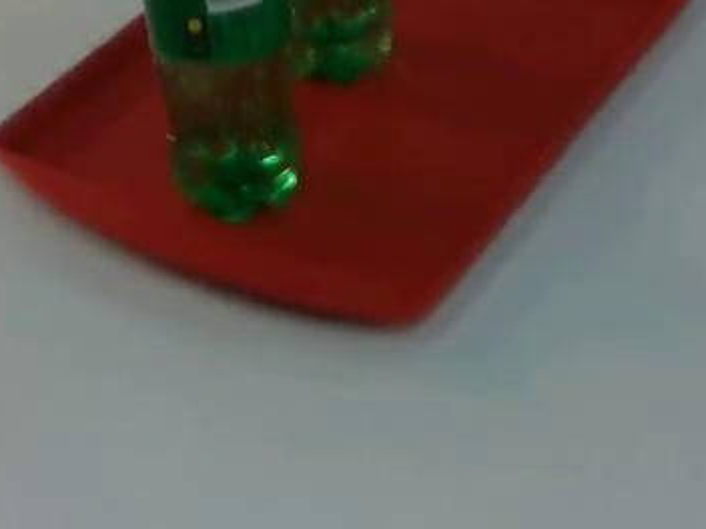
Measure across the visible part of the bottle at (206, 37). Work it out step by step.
Actual size ≈ 6.0 cm
Opposite edges: (150, 42), (290, 31)
Apparent size = √((290 - 150)² + (42 - 31)²) = 140 px
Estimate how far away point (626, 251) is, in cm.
56.0
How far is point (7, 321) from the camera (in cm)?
55.8
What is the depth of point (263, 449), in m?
0.50
